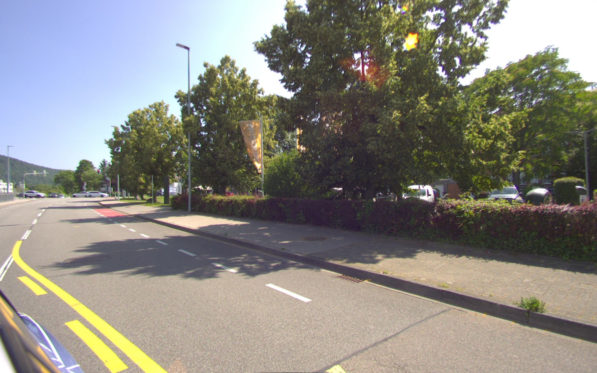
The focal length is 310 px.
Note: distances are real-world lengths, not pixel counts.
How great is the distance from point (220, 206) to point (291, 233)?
7651 mm

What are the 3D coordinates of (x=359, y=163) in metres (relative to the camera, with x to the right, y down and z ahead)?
(2.60, -0.85, 12.25)

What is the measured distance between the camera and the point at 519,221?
627cm

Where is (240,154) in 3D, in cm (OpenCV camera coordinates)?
(-376, -214, 2181)

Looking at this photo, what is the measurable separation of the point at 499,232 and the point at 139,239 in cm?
994

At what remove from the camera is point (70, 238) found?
1032cm

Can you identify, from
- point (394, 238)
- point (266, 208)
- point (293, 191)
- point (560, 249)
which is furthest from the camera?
point (293, 191)

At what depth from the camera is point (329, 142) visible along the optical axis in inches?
417

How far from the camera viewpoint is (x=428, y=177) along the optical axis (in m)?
8.81

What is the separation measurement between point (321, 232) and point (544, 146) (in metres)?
36.5

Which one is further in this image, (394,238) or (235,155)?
(235,155)

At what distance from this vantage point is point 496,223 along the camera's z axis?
21.4 feet

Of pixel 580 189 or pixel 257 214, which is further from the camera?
pixel 580 189

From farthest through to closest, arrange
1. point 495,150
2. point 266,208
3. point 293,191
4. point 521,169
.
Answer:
point 293,191, point 266,208, point 521,169, point 495,150

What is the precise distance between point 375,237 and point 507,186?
215 inches

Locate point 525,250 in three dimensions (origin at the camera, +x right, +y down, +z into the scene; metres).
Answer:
(4.65, 1.26, 6.22)

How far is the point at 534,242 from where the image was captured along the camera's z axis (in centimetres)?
607

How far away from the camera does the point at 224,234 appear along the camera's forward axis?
10.0 metres

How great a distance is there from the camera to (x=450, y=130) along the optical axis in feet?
28.4

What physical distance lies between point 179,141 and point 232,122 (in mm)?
16992

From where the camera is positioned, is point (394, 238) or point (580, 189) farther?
point (580, 189)

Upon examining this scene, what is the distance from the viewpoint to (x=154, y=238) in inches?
401

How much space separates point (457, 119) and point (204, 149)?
583 inches
